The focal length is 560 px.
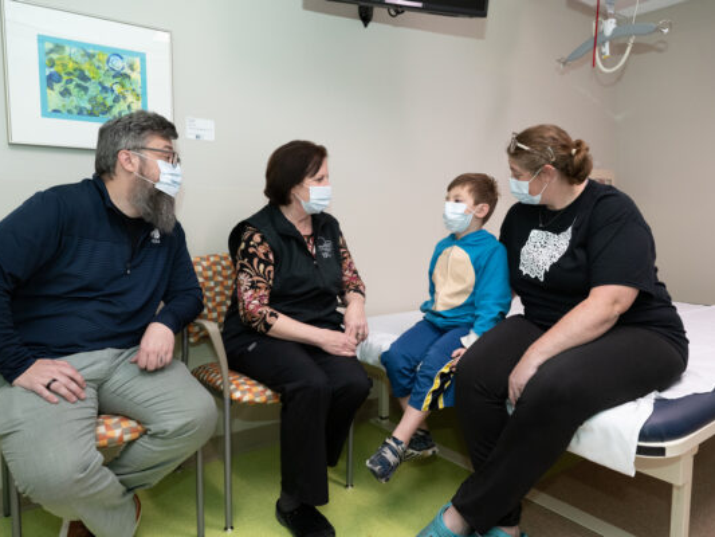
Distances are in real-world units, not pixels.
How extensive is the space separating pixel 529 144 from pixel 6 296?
4.95 feet

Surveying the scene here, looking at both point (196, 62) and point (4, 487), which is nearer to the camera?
point (4, 487)

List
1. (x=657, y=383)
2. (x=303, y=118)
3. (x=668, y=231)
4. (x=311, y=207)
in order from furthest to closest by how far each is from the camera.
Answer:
1. (x=668, y=231)
2. (x=303, y=118)
3. (x=311, y=207)
4. (x=657, y=383)

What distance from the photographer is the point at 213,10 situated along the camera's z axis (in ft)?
6.89

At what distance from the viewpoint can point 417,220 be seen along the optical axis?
2.83 m

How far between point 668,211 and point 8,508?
3.84 metres

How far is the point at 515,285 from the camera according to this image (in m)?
1.87

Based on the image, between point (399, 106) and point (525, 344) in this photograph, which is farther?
point (399, 106)

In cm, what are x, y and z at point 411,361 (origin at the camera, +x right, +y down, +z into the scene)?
(18, 31, 187)

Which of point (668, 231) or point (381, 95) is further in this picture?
point (668, 231)

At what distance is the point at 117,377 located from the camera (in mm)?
1579

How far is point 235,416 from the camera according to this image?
7.66ft

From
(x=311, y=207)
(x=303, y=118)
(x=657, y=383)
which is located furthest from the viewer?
(x=303, y=118)

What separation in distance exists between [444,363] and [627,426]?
0.57 metres

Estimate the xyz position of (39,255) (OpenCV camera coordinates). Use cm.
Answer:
(-84, -3, 149)

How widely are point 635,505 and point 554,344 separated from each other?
2.69 ft

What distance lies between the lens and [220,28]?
2.12 meters

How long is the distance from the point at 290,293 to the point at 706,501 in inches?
63.0

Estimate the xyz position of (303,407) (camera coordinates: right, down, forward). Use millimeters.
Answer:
(-157, 406, 1632)

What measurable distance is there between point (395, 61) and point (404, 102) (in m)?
0.19

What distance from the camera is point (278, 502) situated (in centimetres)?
177

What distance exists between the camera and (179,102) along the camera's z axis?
6.75 feet

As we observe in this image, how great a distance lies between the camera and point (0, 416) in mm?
1375
